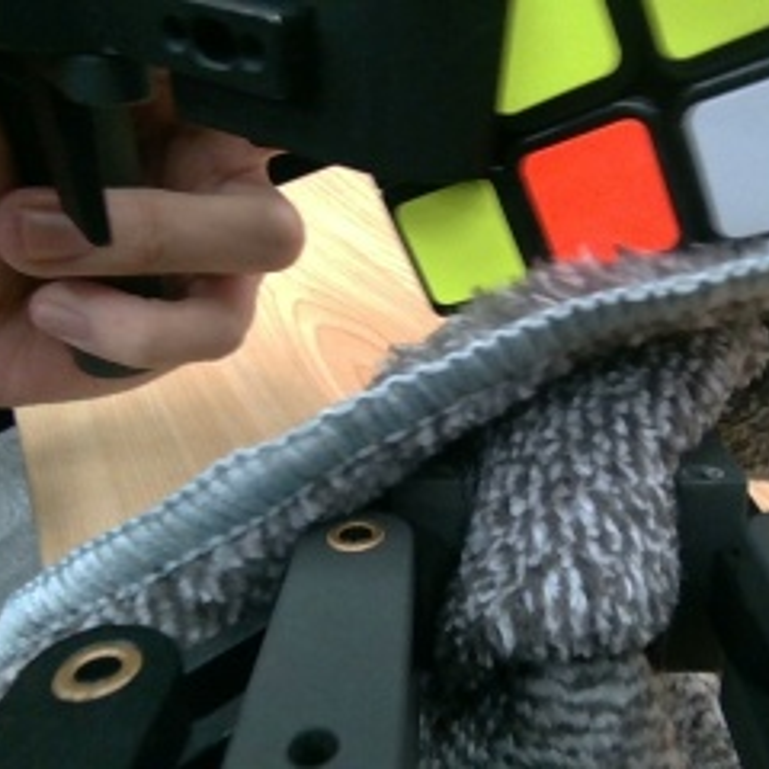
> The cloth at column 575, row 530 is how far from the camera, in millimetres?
68 millimetres
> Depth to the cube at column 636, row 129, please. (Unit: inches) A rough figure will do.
3 inches
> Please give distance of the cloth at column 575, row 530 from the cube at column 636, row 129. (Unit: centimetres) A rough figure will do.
4 centimetres
